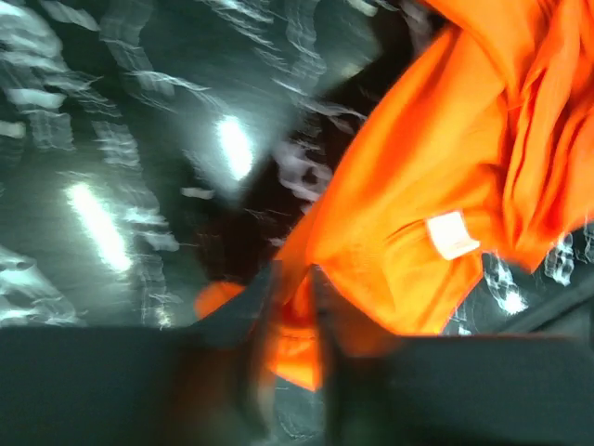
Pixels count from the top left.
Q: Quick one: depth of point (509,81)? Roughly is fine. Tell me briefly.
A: Roughly 7 in from the viewpoint.
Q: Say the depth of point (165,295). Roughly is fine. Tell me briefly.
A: Maybe 8 in.
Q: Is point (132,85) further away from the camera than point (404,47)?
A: no
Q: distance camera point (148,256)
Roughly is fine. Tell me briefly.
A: Approximately 8 in.
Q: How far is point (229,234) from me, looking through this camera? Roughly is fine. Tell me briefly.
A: 8 in, roughly.
